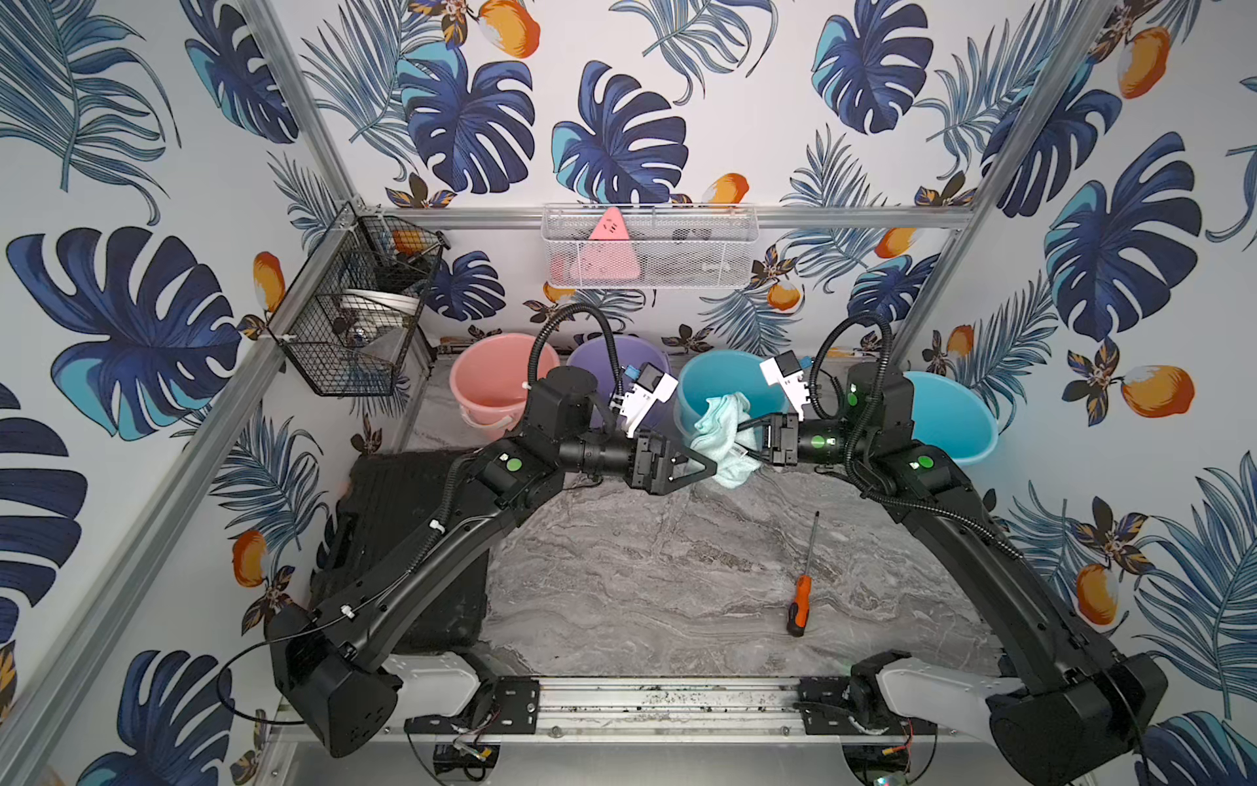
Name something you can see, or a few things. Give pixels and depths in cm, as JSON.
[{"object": "orange handled screwdriver", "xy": [797, 620], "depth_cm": 81.9}, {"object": "black wire basket", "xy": [346, 325], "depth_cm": 84.5}, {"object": "pink triangular sponge", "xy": [608, 254], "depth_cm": 92.5}]
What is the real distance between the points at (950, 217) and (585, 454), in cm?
89.5
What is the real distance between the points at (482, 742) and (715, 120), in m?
1.062
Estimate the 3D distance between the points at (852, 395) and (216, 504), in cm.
81.5
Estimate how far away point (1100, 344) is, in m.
0.699
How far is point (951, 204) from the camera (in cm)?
95.0
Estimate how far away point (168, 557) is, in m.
0.539
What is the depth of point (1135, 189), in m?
0.654
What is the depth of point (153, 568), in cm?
51.9
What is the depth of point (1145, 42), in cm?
65.0
